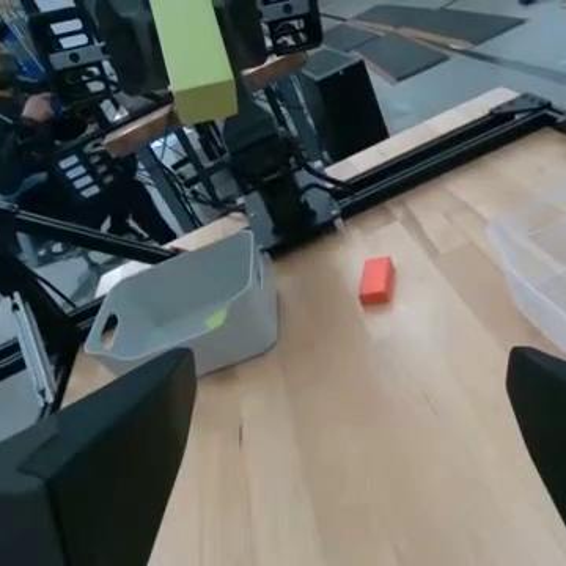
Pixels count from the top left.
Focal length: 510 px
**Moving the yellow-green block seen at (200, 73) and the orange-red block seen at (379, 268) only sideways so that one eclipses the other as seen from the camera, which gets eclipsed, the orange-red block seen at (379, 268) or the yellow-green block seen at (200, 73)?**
the orange-red block

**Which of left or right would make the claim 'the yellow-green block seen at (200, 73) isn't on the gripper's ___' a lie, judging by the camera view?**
left

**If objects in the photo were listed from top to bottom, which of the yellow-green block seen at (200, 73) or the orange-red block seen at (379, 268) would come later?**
the orange-red block

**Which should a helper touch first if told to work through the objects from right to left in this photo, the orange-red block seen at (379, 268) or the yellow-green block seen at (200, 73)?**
the orange-red block

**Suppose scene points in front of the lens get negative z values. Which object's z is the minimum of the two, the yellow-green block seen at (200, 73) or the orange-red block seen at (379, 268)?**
the orange-red block

